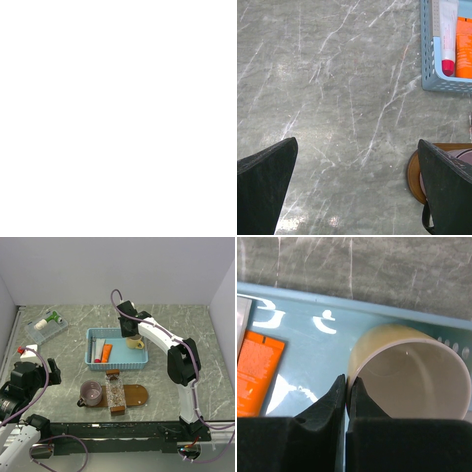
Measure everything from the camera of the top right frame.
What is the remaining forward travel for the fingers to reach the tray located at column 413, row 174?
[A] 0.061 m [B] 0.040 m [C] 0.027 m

[A] 0.061 m

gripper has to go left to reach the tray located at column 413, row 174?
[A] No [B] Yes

[A] No

